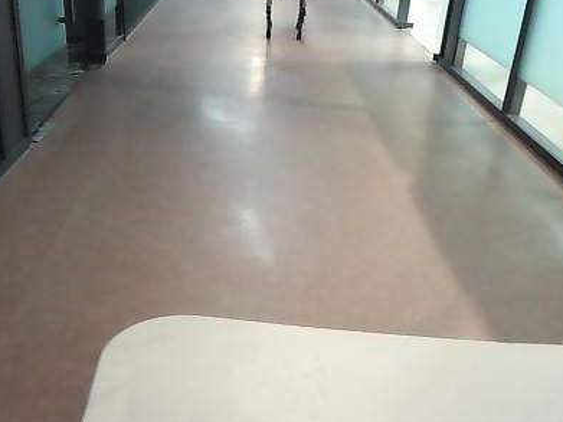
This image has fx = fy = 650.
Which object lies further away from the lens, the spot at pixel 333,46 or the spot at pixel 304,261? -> The spot at pixel 333,46
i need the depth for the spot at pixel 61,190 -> About 2.36 metres
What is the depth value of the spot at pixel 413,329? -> About 1.73 metres
